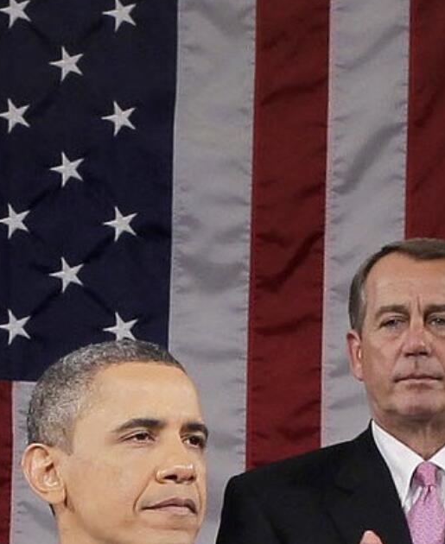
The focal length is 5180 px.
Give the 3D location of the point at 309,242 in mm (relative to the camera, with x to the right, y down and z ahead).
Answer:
(228, -78, 13559)

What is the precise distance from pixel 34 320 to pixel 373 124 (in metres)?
1.03

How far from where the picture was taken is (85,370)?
28.5ft

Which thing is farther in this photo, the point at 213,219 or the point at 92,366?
the point at 213,219

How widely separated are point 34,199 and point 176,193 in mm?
374

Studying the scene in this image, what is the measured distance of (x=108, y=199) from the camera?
13639mm

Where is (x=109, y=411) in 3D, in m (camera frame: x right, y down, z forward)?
(-0.19, 0.23, 8.55)

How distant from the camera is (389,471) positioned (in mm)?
10656

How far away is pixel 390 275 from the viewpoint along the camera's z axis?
10721 millimetres

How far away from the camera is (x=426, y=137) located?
44.6ft

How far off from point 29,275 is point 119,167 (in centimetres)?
38

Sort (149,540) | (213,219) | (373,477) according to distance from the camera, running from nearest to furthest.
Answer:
(149,540) → (373,477) → (213,219)

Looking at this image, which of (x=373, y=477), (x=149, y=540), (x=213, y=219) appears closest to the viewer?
(x=149, y=540)

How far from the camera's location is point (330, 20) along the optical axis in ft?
45.0

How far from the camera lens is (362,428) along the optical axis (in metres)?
13.4

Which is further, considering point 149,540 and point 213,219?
point 213,219

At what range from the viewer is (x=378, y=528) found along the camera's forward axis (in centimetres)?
1047

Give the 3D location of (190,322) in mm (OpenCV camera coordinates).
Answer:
(-84, 132, 13556)

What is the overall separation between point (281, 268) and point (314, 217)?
165 millimetres

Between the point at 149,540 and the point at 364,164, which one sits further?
the point at 364,164

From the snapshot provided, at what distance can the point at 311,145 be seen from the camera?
44.8 ft

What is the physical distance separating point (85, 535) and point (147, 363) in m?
0.38

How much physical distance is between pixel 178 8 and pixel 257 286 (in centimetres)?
79
